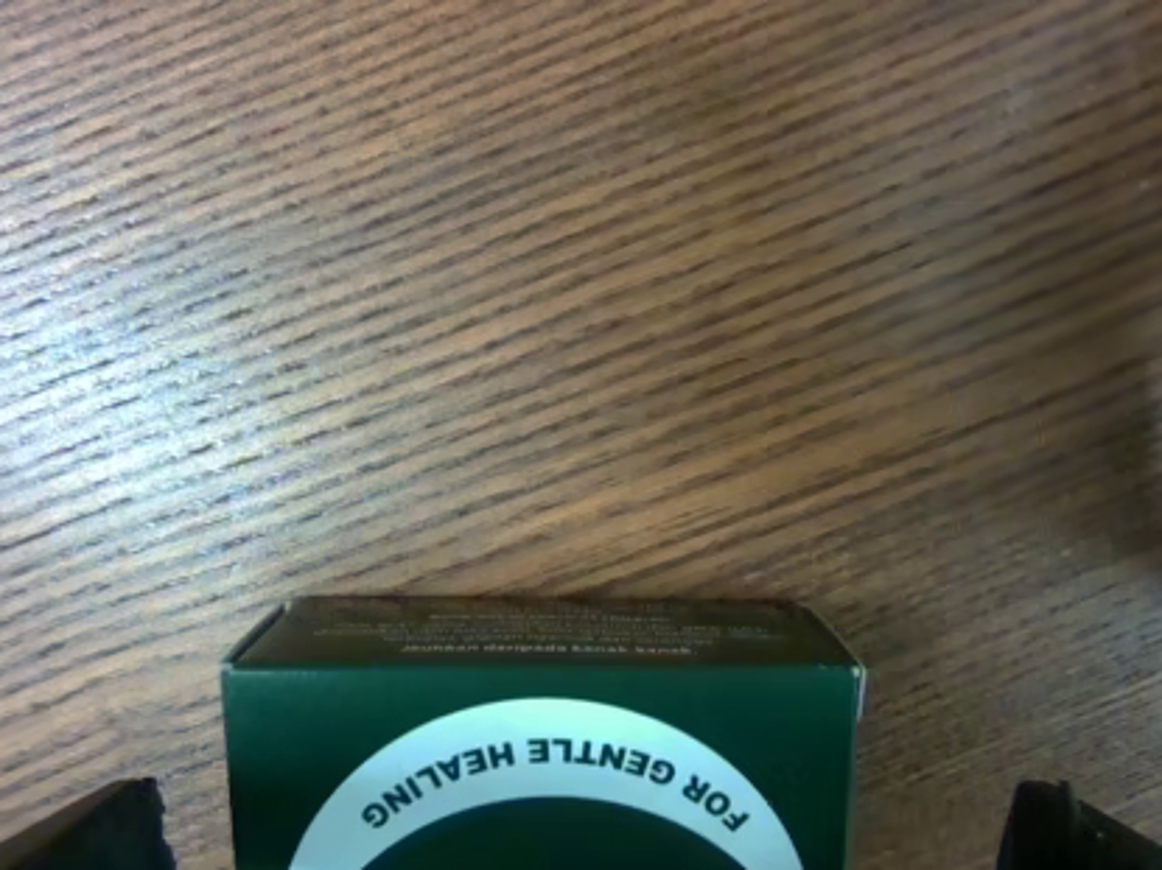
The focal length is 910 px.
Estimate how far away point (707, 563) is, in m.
0.113
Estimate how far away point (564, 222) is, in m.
0.106
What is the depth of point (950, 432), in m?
0.110
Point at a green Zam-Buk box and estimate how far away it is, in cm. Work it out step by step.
Location: (541, 779)
Opposite edges: (233, 802), (849, 802)
Apparent size = 849 − 233 = 616 px
True size ≈ 6.2 cm
Distance from the camera = focal length × true size ÷ apparent size = 910 × 6.2 ÷ 616 = 9.2 cm
